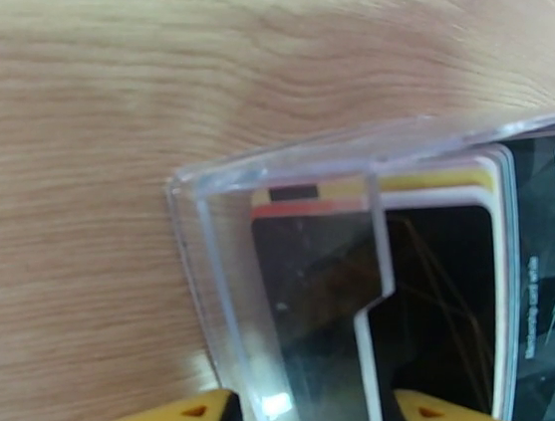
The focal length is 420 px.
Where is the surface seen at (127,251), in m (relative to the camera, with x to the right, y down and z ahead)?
(-0.033, 0.009, 0.088)

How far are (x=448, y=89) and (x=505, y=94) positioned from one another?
57 mm

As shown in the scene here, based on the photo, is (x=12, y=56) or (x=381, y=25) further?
(x=381, y=25)

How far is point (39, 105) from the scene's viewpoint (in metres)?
0.074

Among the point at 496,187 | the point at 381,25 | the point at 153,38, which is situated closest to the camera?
the point at 496,187

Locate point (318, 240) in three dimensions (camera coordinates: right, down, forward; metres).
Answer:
(0.008, 0.006, 0.085)

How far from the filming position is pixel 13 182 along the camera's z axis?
7.3 cm

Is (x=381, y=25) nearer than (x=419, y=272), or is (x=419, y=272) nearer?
(x=419, y=272)

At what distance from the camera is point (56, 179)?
0.256ft

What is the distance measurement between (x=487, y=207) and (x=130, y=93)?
7.6 centimetres

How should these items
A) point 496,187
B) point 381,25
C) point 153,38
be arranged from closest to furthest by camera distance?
1. point 496,187
2. point 153,38
3. point 381,25

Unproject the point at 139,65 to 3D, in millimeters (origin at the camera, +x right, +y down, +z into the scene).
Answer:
(-31, -32, 86)

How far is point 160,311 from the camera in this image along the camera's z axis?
0.305 ft

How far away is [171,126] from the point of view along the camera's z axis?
92 millimetres

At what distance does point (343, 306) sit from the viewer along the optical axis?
85 millimetres

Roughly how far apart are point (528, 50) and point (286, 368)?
8.91 inches

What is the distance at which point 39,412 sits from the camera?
0.075 metres

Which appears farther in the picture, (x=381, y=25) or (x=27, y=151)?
(x=381, y=25)

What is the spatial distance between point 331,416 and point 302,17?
0.355 feet

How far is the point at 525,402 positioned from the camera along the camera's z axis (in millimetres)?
90

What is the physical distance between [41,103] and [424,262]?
84 millimetres

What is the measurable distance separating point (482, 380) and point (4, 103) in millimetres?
116

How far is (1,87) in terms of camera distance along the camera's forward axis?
0.226 ft
